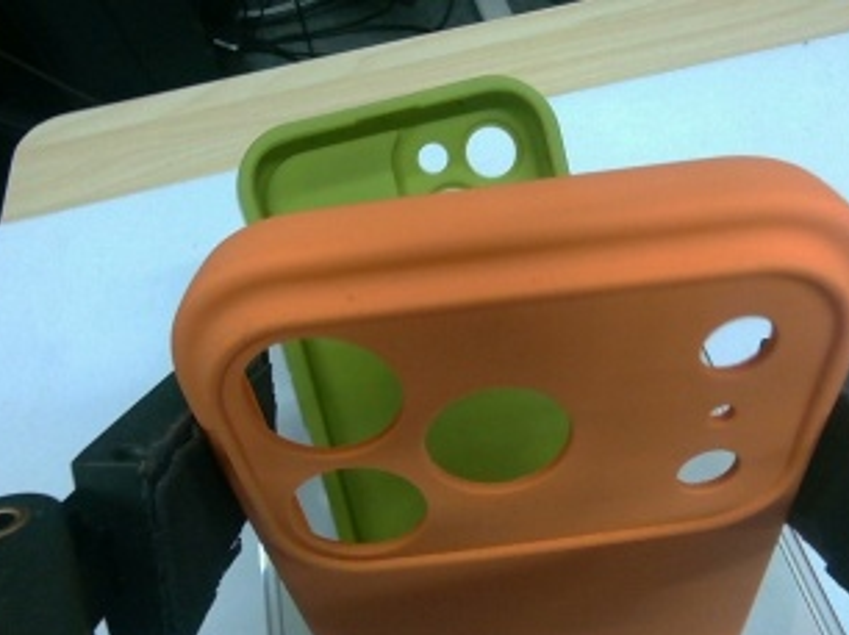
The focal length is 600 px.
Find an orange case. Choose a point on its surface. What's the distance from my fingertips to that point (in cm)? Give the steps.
Where the fingertips would meet: pixel (509, 373), depth ≈ 11.4 cm
Orange case: pixel (553, 286), depth ≈ 5.7 cm
Forward = object depth - fingertip depth = 5.7 - 11.4 = -5.7 cm
Right of the fingertips ≈ -0.1 cm
Down from the fingertips ≈ -1.2 cm
Straight-line distance = sqrt(forward^2 + right^2 + down^2) = sqrt((-5.7)^2 + (-0.1)^2 + (-1.2)^2) = 5.8 cm
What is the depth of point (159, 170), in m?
0.311
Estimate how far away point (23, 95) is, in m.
1.030
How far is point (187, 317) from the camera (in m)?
0.060
